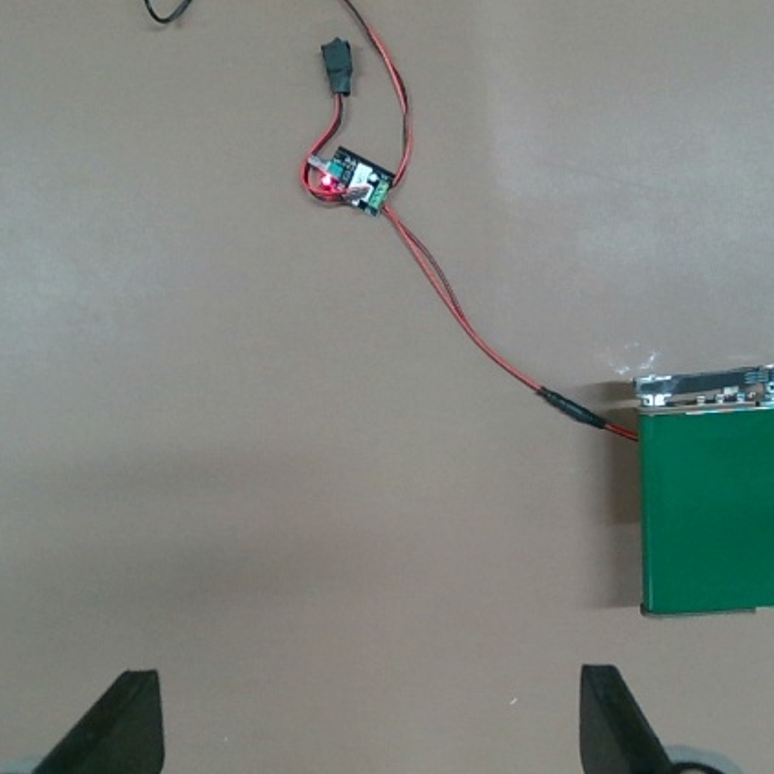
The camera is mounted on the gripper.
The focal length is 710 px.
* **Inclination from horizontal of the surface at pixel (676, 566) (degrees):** 4 degrees
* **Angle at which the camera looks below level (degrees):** 83 degrees
